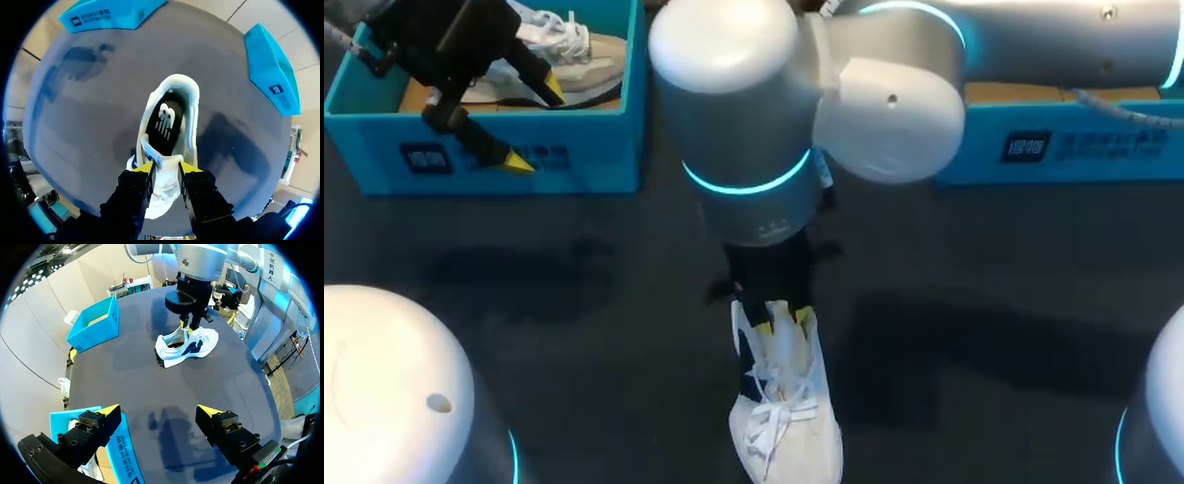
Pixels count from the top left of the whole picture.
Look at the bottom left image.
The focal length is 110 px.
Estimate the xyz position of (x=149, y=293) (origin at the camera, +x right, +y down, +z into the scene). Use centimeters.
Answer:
(-9.3, -69.8, 83.1)

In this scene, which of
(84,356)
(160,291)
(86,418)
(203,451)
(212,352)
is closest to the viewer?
(86,418)

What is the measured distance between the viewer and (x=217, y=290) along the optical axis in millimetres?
1414

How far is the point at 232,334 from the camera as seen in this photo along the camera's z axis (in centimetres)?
45.6

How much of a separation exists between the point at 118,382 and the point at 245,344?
25.51 inches

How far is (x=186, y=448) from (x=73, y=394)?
1.817ft

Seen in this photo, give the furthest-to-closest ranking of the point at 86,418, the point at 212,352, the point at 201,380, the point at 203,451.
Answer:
the point at 212,352, the point at 201,380, the point at 203,451, the point at 86,418

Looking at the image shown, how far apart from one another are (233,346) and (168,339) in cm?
33.5

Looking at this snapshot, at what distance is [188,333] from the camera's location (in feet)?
1.043

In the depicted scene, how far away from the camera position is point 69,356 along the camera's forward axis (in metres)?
1.595

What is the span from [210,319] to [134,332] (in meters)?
0.416

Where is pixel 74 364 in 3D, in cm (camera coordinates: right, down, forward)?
(-52.6, -1.4, 50.1)

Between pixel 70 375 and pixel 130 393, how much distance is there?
6.102 feet

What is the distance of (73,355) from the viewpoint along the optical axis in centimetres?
150.1

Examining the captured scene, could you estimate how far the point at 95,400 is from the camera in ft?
1.218

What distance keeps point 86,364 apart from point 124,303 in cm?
62.3

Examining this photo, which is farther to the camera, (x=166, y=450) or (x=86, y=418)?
(x=166, y=450)

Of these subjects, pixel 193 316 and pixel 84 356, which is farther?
pixel 84 356

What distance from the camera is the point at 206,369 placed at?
382mm

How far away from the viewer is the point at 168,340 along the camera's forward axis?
0.386m

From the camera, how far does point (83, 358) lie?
50.8 centimetres

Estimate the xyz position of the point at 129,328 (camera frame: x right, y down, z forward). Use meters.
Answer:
(-0.172, -0.221, 0.568)

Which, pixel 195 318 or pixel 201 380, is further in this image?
pixel 201 380
